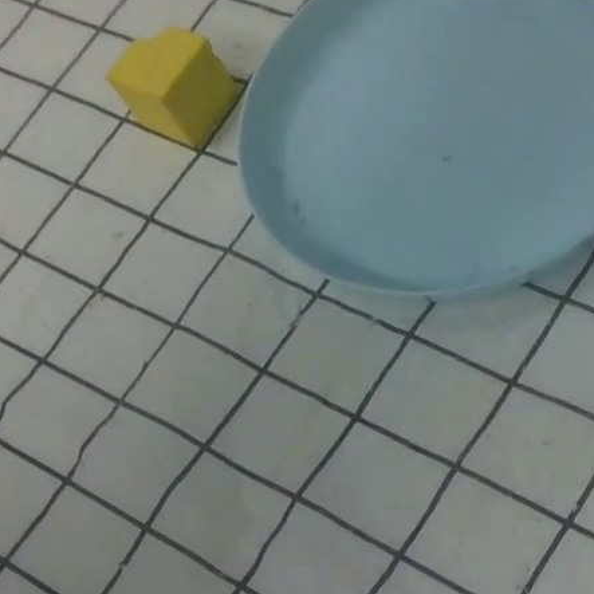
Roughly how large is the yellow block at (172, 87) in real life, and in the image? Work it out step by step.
Real size ≈ 4.9 cm
Edge pixels: (144, 125), (207, 41)
Size in pixels = √((207 − 144)² + (125 − 41)²) = 105 px
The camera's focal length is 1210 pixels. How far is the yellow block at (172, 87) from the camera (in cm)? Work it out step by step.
Distance = focal length × real size / size in pixels = 1210 × 4.9 / 105 = 56.5 cm
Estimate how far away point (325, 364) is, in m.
0.486
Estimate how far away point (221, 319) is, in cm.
50.8
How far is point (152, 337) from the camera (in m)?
0.514
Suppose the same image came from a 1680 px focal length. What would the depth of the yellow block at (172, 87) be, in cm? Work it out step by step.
Distance = focal length × real size / size in pixels = 1680 × 4.9 / 105 = 78.4 cm
